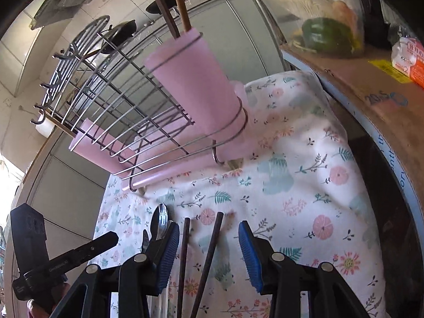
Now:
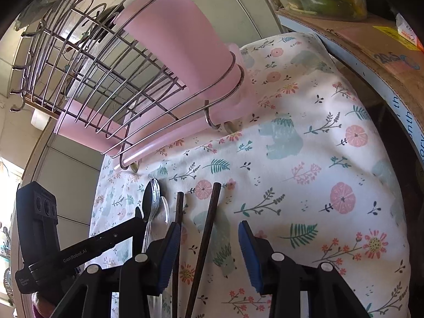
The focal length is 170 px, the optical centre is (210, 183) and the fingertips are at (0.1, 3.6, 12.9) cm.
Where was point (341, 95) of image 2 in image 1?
[329, 138]
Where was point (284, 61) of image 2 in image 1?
[283, 102]
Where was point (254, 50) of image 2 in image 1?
[257, 89]
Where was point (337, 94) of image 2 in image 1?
[326, 137]
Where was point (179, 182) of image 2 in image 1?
[186, 208]
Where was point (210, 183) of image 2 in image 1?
[213, 211]
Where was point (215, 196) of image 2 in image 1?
[218, 223]
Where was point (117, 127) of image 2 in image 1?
[131, 154]
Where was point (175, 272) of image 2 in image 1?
[180, 286]
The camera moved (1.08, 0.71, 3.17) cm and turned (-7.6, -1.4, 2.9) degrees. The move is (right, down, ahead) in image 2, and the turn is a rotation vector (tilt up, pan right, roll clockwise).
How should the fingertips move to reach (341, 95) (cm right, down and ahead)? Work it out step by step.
In image 1: (329, 138)
Lens distortion: too large to triangulate
Depth ≈ 11.0 cm
Right of the camera ≈ 12.7 cm
Down from the camera ≈ -8.6 cm
From the fingertips = (right, down, depth) − fingertips = (12.7, -8.6, 11.0) − (0.1, 3.6, 12.9) = (12.6, -12.2, -1.9) cm
Would closing now pinch that exact spot? no
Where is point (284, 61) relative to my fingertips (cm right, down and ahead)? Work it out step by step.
In image 1: (283, 102)
Lens distortion: too large to triangulate
Depth ≈ 16.5 cm
Right of the camera ≈ 9.8 cm
Down from the camera ≈ -16.3 cm
From the fingertips = (right, down, depth) − fingertips = (9.8, -16.3, 16.5) − (0.1, 3.6, 12.9) = (9.7, -19.9, 3.6) cm
Would closing now pinch that exact spot? no
